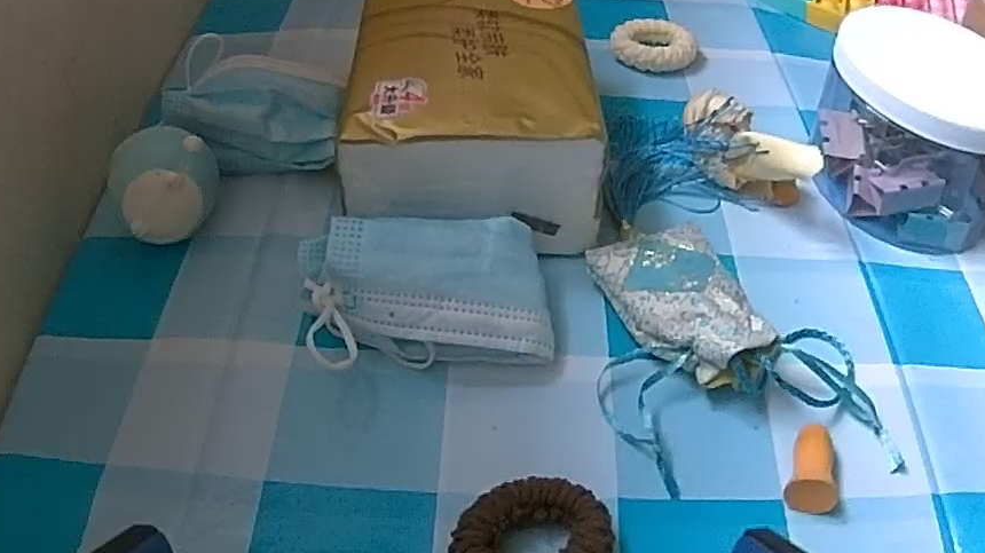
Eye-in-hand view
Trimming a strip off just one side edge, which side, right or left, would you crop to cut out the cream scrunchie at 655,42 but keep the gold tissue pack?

right

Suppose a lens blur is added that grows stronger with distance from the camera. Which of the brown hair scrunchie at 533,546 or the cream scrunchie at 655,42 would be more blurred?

the cream scrunchie

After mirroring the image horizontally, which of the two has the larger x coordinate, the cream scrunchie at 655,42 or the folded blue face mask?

the folded blue face mask

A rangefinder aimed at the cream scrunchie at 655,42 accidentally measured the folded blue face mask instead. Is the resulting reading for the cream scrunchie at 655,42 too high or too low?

too low

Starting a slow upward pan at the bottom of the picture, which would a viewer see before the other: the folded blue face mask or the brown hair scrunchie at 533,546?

the brown hair scrunchie

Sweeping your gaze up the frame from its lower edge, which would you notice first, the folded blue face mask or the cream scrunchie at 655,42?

the folded blue face mask

